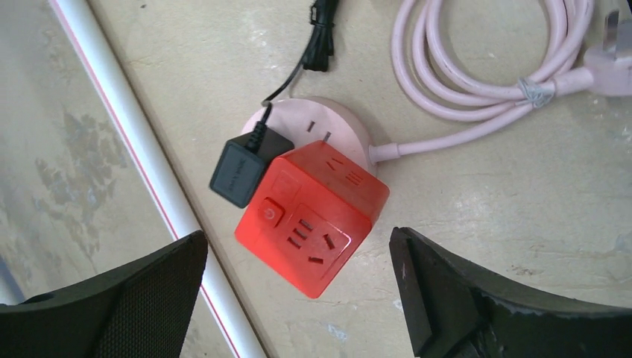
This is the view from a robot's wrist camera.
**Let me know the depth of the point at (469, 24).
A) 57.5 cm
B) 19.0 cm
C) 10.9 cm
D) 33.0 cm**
B) 19.0 cm

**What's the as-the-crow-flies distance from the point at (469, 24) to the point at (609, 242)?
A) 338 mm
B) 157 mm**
B) 157 mm

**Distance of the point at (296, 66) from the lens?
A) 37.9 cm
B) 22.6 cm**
B) 22.6 cm

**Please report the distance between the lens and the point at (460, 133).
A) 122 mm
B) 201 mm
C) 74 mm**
B) 201 mm

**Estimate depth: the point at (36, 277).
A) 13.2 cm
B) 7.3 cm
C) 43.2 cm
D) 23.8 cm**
C) 43.2 cm

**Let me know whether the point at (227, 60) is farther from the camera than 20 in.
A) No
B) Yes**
A) No

